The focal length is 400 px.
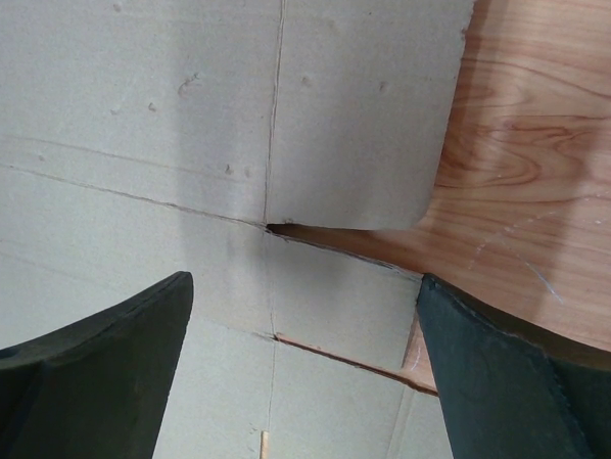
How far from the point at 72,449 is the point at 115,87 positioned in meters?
0.140

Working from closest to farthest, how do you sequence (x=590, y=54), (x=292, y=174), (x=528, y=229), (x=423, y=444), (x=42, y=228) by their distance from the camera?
1. (x=590, y=54)
2. (x=528, y=229)
3. (x=292, y=174)
4. (x=423, y=444)
5. (x=42, y=228)

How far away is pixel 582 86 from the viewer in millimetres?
112

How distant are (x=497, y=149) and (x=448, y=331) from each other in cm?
5.9

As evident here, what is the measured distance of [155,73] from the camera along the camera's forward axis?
0.156 metres

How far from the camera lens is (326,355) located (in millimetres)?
178

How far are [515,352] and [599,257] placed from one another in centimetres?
7.1

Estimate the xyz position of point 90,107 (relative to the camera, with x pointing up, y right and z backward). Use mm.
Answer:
(53, -94, -173)

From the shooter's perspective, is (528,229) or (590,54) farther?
(528,229)

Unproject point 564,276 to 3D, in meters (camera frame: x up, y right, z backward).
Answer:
(-0.016, 0.087, -0.132)

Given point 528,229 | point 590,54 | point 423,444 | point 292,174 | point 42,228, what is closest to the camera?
point 590,54

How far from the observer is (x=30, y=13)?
16.8 cm

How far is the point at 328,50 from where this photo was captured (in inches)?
5.15

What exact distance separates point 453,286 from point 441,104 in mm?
58

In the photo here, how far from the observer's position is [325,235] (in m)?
0.156

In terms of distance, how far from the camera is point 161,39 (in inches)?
5.93

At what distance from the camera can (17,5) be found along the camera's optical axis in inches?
6.62

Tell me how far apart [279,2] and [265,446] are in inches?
8.25

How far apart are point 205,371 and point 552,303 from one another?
16.3cm

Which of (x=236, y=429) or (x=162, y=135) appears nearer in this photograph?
(x=162, y=135)

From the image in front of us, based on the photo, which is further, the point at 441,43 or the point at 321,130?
the point at 321,130

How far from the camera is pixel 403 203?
5.54 inches

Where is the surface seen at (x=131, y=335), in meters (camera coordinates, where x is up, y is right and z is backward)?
(-0.027, -0.044, -0.099)
